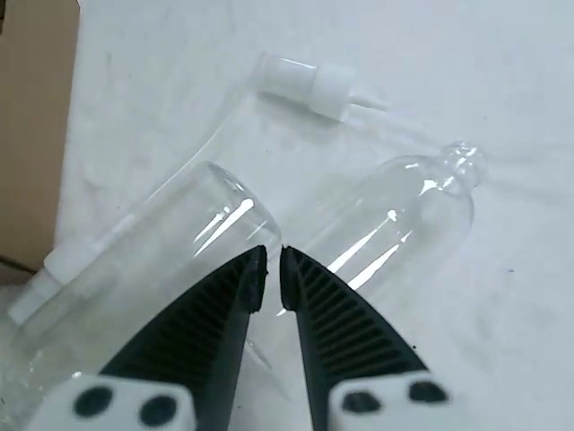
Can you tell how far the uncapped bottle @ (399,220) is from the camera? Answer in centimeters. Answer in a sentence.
The scene depth at the uncapped bottle @ (399,220) is 20.5 cm.

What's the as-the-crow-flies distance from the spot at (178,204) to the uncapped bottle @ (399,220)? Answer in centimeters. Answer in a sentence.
In the real scene, the spot at (178,204) and the uncapped bottle @ (399,220) are separated by 11.2 cm, point to point.

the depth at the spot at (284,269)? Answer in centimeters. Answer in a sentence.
The depth of the spot at (284,269) is 13.2 cm.

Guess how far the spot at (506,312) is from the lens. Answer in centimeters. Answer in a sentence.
Measured from the camera, the spot at (506,312) is 19.4 cm away.

